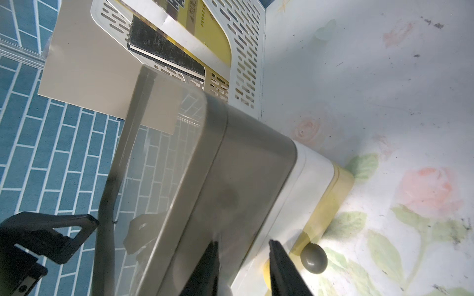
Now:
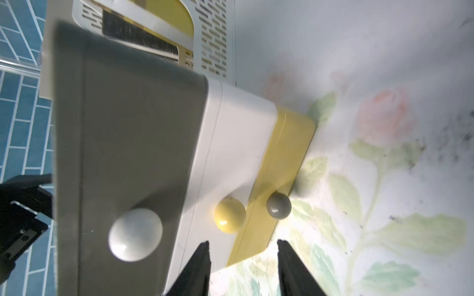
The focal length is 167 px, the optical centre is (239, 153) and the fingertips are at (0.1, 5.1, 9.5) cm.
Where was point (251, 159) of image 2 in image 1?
[304, 215]
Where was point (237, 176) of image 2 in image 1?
[288, 232]
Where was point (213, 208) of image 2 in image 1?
[262, 264]
